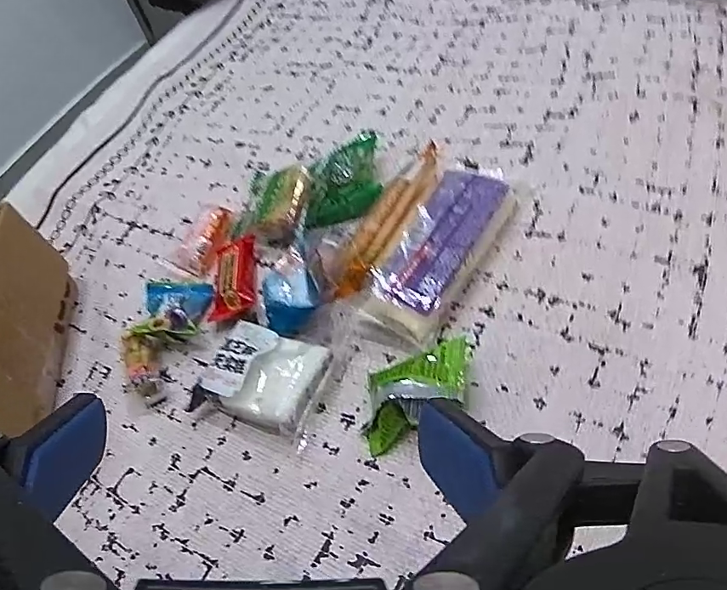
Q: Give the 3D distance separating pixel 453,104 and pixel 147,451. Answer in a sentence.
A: The distance from pixel 453,104 to pixel 147,451 is 31.7cm.
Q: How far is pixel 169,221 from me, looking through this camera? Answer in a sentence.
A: The depth of pixel 169,221 is 45.4cm.
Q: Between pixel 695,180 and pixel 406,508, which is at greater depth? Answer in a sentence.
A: Of pixel 695,180 and pixel 406,508, the more distant from the viewpoint is pixel 695,180.
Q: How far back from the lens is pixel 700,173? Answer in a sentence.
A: Pixel 700,173 sits 33.5cm from the camera.
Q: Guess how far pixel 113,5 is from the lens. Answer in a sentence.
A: The z-distance from the camera to pixel 113,5 is 149.1cm.
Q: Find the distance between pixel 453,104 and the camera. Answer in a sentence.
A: Pixel 453,104 is at a depth of 45.0cm.
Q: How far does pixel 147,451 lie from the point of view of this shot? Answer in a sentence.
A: In this image, the depth of pixel 147,451 is roughly 33.1cm.
